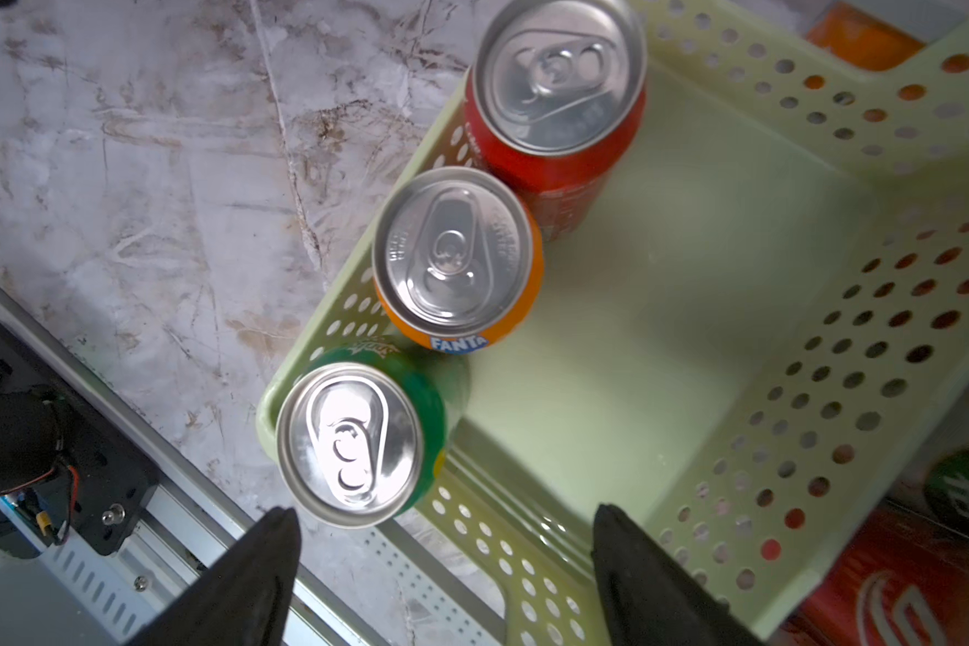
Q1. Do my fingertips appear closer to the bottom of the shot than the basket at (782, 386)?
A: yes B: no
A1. A

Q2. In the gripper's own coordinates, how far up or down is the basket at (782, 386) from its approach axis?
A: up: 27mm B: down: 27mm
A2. B

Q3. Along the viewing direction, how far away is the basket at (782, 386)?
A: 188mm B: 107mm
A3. A

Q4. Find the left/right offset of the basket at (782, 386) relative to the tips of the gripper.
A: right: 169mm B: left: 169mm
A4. A

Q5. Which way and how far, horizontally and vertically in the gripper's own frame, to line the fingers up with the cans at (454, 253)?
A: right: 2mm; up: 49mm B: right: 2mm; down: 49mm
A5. A

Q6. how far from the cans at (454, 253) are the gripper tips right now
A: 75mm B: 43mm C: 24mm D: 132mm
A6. A

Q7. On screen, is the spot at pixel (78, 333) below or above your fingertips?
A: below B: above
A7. B

